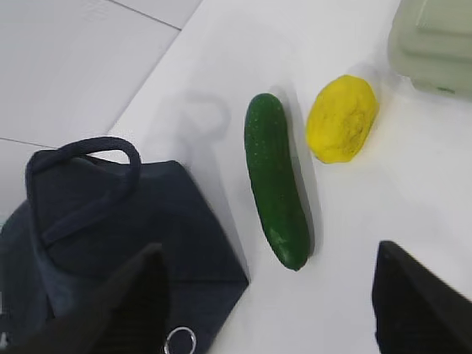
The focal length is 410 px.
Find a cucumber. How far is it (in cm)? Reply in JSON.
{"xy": [274, 175], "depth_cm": 35.9}
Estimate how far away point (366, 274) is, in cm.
31.0
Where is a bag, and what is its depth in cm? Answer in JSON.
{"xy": [110, 223], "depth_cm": 35.7}
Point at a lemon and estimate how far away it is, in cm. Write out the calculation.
Position in the image: (341, 119)
Endpoints: (320, 160), (361, 79)
Size in pixels = √((361 - 320)² + (160 - 79)²) = 91 px
Actual size ≈ 6.7 cm
Distance = focal length × actual size / size in pixels = 410 × 6.7 / 91 = 30.2 cm
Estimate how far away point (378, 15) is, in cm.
34.0
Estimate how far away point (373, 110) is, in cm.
31.2
